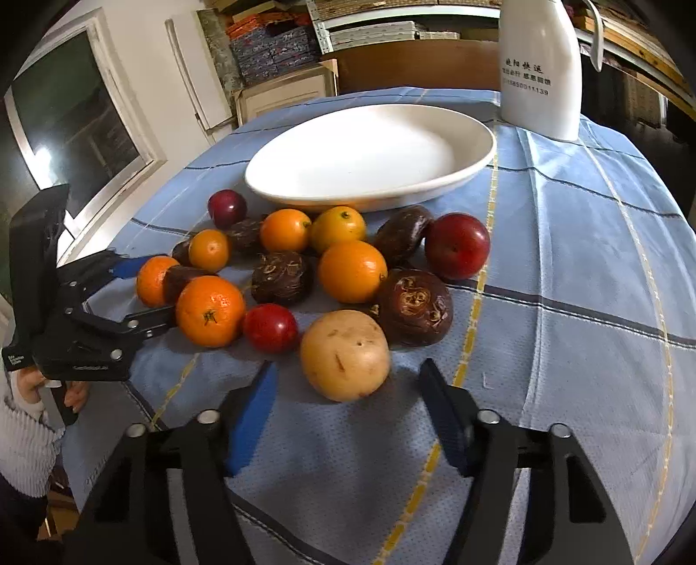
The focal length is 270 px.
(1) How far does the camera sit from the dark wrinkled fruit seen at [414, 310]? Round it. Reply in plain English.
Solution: 12 cm.
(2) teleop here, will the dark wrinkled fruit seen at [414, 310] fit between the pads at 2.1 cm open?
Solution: no
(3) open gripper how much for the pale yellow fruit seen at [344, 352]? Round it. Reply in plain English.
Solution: Maybe 4 cm.
